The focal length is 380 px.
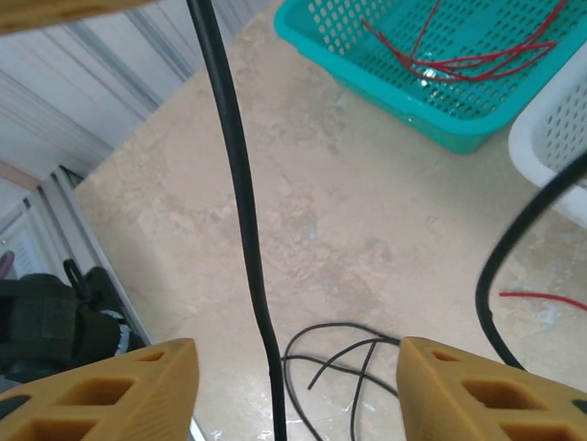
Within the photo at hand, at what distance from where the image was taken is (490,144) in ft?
1.222

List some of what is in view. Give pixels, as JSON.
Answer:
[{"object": "black strand", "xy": [242, 202]}]

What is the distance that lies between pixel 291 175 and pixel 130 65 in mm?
334

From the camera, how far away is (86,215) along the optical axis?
540 millimetres

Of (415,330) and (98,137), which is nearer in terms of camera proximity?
(415,330)

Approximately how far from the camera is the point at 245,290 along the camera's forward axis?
0.408 meters

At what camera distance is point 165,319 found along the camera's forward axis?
431 millimetres

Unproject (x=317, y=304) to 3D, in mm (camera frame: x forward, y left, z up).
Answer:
(376, -24, -83)

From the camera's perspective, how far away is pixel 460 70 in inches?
16.11

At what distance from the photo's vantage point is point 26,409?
0.201ft

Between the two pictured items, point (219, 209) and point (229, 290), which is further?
point (219, 209)

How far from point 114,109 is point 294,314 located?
452mm

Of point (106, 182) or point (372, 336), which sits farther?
point (106, 182)

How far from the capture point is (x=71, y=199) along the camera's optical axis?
0.562 m

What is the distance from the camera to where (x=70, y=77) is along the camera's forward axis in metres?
0.531

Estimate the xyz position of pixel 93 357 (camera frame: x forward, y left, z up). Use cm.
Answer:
(38.2, 20.3, -13.9)

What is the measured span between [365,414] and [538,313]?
169mm

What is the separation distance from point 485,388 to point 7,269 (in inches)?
25.83
